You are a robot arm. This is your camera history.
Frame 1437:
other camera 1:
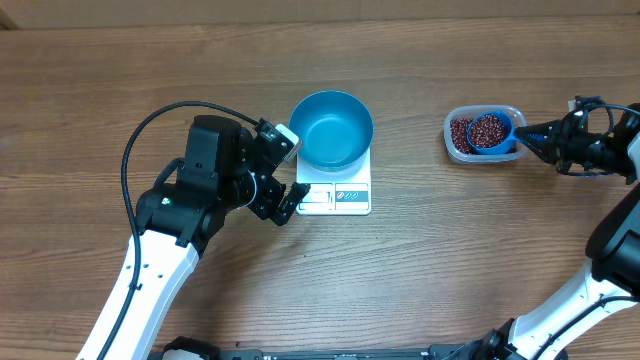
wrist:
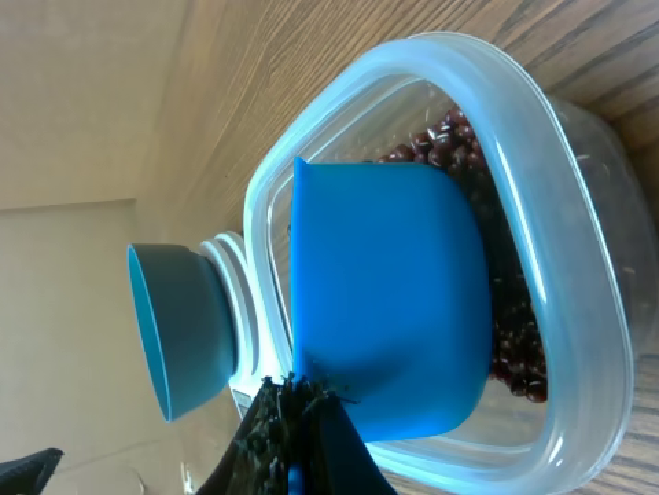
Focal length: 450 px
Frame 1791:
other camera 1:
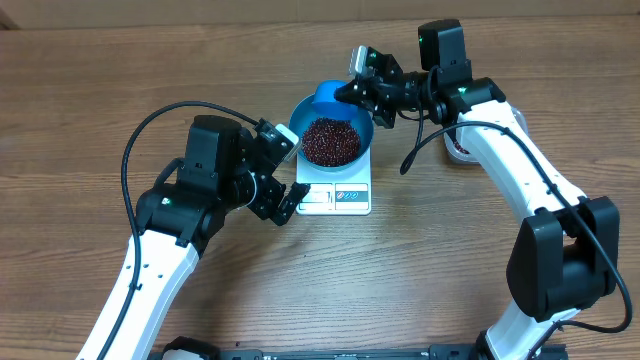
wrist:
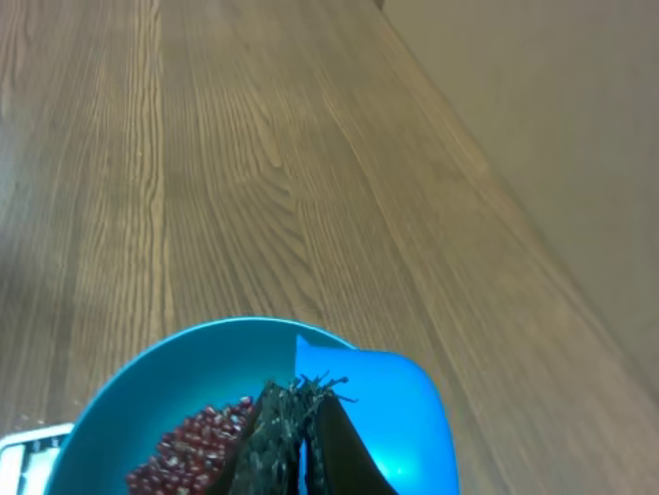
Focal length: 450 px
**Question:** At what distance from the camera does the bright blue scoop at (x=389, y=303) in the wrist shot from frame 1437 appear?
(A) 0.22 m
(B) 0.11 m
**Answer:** (B) 0.11 m

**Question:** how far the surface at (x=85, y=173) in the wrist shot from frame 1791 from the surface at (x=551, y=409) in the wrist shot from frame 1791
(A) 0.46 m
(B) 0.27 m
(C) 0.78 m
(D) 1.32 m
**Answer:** (A) 0.46 m

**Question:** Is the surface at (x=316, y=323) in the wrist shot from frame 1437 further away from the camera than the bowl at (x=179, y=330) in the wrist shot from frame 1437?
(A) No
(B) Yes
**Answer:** (A) No

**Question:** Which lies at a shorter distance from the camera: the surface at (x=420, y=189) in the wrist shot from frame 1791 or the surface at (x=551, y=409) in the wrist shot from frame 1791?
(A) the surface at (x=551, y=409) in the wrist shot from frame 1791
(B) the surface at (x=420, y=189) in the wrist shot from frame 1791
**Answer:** (A) the surface at (x=551, y=409) in the wrist shot from frame 1791

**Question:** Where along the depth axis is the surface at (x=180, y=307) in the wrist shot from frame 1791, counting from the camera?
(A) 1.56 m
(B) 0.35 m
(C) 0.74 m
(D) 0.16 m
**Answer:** (B) 0.35 m

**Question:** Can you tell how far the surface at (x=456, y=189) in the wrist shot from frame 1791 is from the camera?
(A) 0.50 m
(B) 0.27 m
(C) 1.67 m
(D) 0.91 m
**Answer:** (A) 0.50 m

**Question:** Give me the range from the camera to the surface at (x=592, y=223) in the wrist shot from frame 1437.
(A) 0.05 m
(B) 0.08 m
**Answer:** (B) 0.08 m

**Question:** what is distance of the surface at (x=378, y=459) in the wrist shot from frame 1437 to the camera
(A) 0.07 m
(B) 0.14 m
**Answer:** (B) 0.14 m

